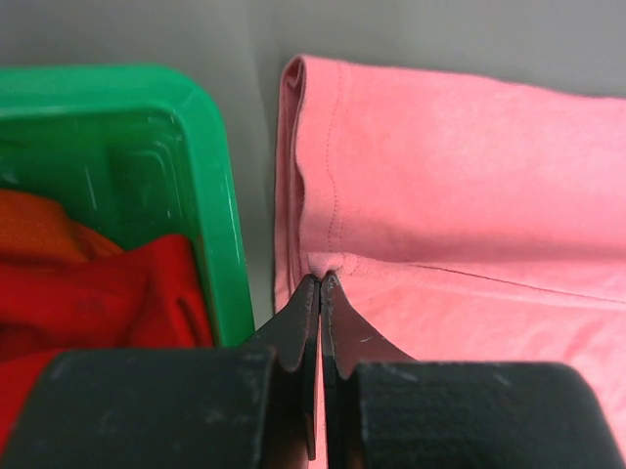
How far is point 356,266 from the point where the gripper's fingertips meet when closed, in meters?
0.044

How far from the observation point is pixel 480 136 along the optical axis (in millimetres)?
206

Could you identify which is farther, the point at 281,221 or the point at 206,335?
the point at 281,221

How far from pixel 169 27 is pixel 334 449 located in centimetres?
16.3

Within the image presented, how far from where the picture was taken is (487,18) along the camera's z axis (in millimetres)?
202

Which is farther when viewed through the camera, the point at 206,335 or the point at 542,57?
the point at 542,57

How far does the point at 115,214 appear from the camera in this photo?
0.156 meters

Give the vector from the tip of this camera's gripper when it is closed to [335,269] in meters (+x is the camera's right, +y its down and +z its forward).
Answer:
(0.007, -0.003, 0.028)

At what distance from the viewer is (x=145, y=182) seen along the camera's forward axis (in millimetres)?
158

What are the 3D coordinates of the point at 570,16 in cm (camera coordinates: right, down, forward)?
(14.7, -12.8, 22.0)

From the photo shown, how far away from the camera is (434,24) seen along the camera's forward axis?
0.192 metres

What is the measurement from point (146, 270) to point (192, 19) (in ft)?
0.341

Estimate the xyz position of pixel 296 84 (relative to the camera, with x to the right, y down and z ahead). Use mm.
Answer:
(-10, -68, 172)

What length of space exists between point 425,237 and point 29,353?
17.4 centimetres

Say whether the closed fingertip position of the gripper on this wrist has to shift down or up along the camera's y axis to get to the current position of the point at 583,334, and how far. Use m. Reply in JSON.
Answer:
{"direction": "down", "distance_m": 0.049}

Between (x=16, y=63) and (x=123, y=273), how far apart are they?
0.291ft

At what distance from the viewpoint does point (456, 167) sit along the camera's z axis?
206 mm

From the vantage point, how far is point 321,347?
0.281ft

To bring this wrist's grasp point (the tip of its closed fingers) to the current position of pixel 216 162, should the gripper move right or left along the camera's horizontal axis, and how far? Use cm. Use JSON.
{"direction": "left", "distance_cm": 3.0}

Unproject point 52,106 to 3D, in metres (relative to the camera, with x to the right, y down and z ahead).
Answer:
(-0.066, -0.032, 0.094)

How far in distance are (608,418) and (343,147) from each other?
0.962ft

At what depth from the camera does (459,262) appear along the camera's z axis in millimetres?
217

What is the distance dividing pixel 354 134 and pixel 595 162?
0.165 metres

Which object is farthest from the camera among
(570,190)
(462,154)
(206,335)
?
(570,190)

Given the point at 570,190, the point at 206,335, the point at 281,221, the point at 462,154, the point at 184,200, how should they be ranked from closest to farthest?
the point at 206,335 < the point at 184,200 < the point at 281,221 < the point at 462,154 < the point at 570,190

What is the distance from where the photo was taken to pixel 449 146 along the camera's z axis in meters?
0.202

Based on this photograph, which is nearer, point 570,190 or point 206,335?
point 206,335
